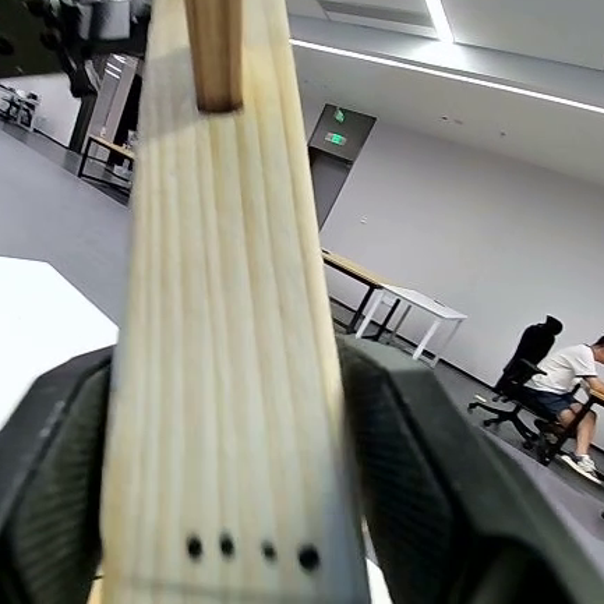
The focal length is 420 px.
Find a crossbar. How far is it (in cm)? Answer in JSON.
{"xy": [211, 18], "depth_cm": 8.2}
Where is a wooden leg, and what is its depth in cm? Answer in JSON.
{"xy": [221, 285], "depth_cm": 8.4}
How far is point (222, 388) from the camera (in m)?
0.077
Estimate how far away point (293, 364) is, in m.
0.078
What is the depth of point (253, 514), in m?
0.068
